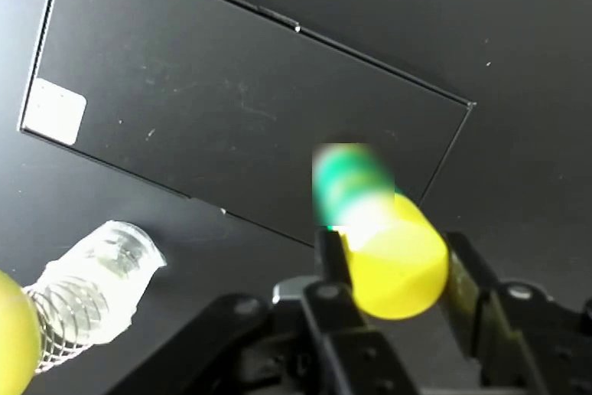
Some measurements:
### Reading the photo right to left like a line of Arabic text, do you come to the coil spring before or after the photo's centre?
A: after B: before
A

### Facing the same way as the lens, would the coil spring be off to your left or right?
A: right B: left
B

